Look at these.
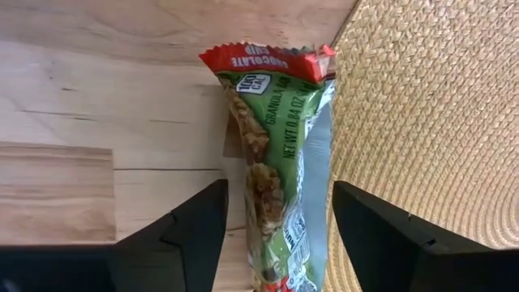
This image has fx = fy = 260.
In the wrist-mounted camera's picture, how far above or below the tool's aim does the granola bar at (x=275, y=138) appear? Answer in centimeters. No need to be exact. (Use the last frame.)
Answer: 3 cm up
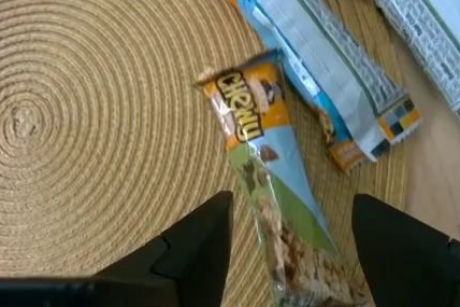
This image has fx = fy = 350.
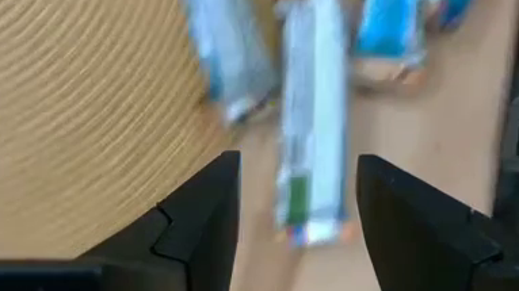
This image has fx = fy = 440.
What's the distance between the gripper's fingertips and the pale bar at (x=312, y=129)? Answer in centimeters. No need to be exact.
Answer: Approximately 11 cm
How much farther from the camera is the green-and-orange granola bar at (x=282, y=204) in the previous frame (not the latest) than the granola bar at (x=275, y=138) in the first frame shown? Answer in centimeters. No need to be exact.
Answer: 7 cm
